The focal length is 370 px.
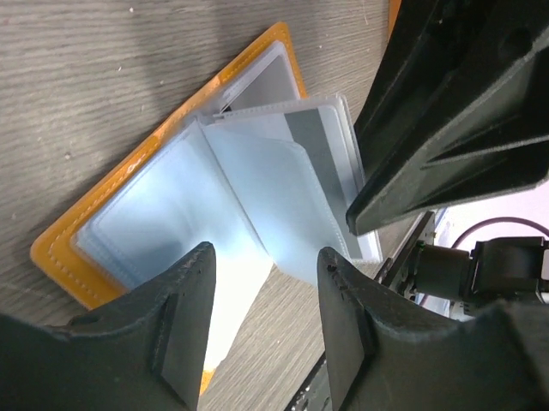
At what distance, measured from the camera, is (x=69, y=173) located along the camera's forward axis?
0.118m

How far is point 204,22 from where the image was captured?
0.510 feet

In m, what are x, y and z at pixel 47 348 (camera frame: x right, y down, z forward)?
(-0.027, 0.017, 0.043)

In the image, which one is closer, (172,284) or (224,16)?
(172,284)

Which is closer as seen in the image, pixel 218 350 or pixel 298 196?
pixel 298 196

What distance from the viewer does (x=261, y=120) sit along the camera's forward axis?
13.5 centimetres

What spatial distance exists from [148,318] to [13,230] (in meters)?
0.062

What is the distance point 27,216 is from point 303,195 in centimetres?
9.5

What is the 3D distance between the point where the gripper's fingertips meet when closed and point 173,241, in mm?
37

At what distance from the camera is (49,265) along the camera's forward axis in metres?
0.113

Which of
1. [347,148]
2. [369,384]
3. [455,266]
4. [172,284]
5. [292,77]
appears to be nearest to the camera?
[369,384]

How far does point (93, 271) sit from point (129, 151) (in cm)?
4.4

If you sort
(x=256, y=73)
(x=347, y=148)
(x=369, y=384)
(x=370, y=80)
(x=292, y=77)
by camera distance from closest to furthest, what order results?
(x=369, y=384), (x=347, y=148), (x=256, y=73), (x=292, y=77), (x=370, y=80)

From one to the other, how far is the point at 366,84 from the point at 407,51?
17.2 cm

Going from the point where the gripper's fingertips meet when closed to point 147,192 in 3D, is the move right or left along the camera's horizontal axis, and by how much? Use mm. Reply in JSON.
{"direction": "left", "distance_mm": 43}

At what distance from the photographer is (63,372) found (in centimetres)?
4.6

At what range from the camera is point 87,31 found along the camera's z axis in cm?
11.7

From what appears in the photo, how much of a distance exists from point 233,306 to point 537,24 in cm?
16.1

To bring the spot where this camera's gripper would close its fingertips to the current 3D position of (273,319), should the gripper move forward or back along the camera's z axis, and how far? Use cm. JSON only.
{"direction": "forward", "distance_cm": 8.0}

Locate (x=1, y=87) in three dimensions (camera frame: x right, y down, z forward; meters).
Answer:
(-0.075, -0.032, 0.100)

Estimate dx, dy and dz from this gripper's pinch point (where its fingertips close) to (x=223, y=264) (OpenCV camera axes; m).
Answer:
(-0.020, 0.009, 0.027)

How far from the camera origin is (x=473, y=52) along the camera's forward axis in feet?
0.381

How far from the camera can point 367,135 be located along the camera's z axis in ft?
0.492

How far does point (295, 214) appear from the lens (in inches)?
6.35

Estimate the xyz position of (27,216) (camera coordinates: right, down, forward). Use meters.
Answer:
(-0.074, 0.003, 0.109)

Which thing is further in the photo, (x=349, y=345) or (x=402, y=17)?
(x=402, y=17)

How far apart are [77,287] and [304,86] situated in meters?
0.165
